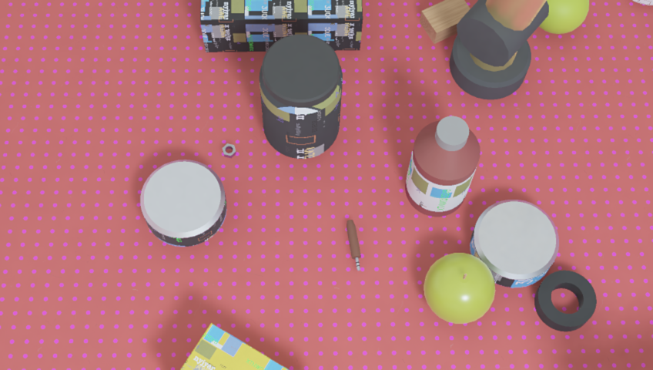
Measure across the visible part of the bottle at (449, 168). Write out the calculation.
Real size ≈ 6.2 cm
Edge pixels: (411, 155), (472, 177)
Apparent size = √((472 - 411)² + (177 - 155)²) = 65 px
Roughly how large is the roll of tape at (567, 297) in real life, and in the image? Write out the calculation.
Real size ≈ 6.1 cm
Edge pixels: (543, 322), (586, 279)
Apparent size = √((586 - 543)² + (322 - 279)²) = 61 px
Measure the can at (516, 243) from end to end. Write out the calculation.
Real size ≈ 8.6 cm
Edge pixels: (487, 208), (543, 275)
Apparent size = √((543 - 487)² + (275 - 208)²) = 87 px
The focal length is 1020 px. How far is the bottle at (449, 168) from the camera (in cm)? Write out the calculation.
Distance from the camera = focal length × real size / apparent size = 1020 × 6.2 / 65 = 97.3 cm
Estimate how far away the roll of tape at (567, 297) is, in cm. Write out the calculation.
Distance from the camera = focal length × real size / apparent size = 1020 × 6.1 / 61 = 102.0 cm
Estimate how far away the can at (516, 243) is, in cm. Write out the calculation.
Distance from the camera = focal length × real size / apparent size = 1020 × 8.6 / 87 = 100.8 cm
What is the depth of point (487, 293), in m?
0.97
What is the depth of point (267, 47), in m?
1.12
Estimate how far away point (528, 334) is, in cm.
101.0
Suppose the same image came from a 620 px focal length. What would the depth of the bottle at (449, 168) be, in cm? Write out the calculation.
Distance from the camera = focal length × real size / apparent size = 620 × 6.2 / 65 = 59.1 cm
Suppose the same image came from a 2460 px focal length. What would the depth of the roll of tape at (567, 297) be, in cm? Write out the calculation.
Distance from the camera = focal length × real size / apparent size = 2460 × 6.1 / 61 = 246.0 cm
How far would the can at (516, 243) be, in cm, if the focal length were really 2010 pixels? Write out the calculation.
Distance from the camera = focal length × real size / apparent size = 2010 × 8.6 / 87 = 198.7 cm
